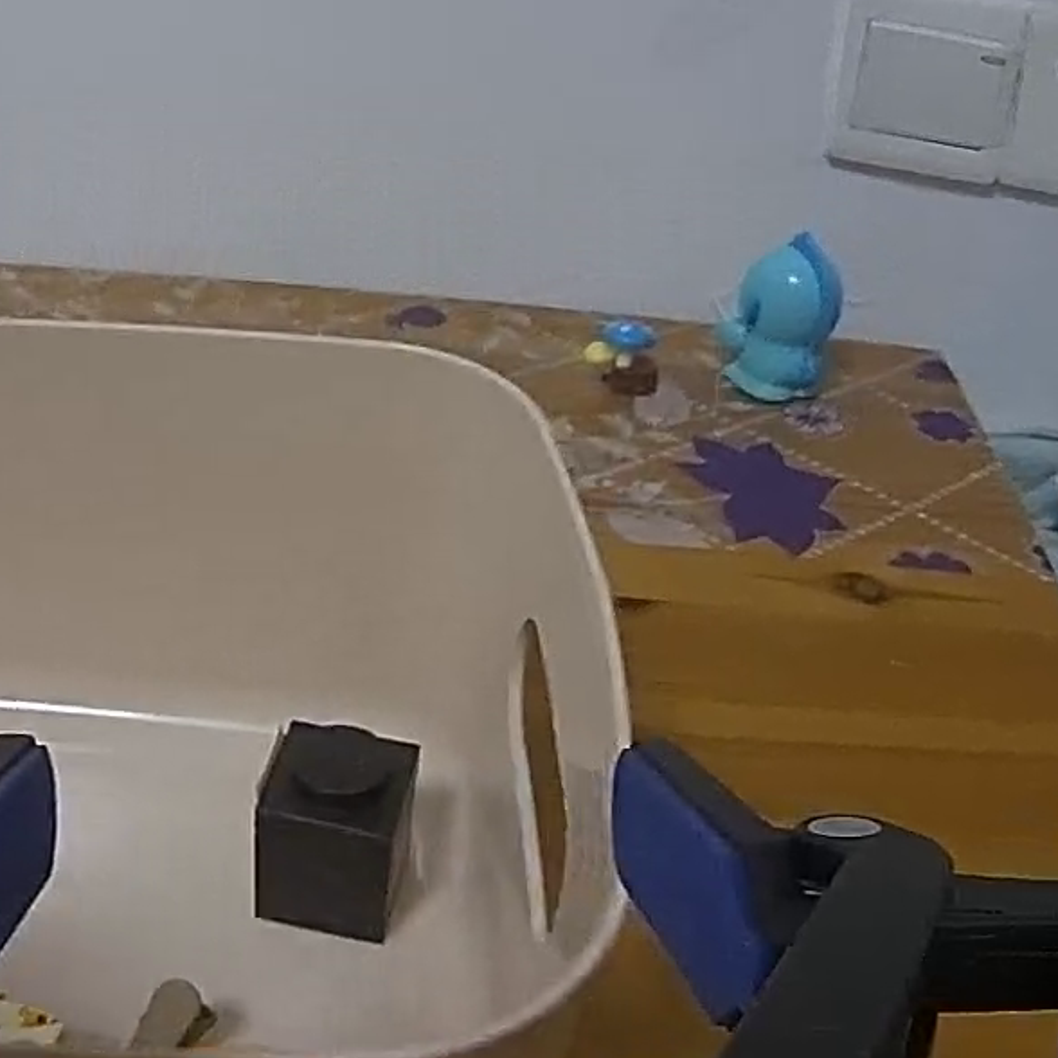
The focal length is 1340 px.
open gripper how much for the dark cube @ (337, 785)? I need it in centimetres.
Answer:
3.4 cm
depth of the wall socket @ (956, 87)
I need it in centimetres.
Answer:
55.0 cm
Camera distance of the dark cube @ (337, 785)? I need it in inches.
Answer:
11.4 in
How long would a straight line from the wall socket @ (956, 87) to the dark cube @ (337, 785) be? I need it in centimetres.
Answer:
44.9 cm
